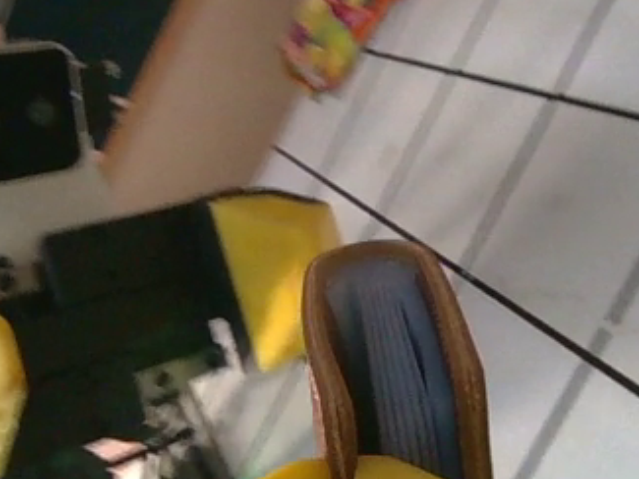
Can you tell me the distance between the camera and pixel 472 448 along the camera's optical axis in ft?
0.304

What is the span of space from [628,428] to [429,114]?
0.248 m

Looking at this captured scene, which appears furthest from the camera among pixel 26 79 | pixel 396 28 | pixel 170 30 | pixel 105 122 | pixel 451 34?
pixel 170 30

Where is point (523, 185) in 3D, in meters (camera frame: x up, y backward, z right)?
(0.027, -0.382, 0.101)

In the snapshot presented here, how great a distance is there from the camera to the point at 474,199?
0.411m

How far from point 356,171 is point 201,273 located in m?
0.279

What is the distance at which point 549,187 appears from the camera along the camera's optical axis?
0.367 meters

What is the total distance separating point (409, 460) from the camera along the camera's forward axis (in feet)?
0.307

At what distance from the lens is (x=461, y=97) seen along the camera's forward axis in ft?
1.500

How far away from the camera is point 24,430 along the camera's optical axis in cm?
23.4

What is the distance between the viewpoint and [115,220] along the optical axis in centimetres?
25.5

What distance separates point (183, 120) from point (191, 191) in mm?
66

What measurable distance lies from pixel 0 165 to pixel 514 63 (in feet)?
0.933

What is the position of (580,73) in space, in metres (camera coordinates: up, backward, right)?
(0.082, -0.377, 0.128)

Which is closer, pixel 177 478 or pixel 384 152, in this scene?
pixel 384 152

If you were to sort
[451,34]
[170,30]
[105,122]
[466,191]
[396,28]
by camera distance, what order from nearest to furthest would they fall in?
[105,122], [466,191], [451,34], [396,28], [170,30]

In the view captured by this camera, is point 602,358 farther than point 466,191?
No

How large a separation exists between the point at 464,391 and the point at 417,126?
0.405 meters

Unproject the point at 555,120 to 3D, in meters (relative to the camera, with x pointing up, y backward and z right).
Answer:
(0.059, -0.380, 0.116)

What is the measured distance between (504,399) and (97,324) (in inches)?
7.24

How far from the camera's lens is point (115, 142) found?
0.691 metres

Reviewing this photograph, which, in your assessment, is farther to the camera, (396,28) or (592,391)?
(396,28)

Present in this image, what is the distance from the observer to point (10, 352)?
0.559 ft
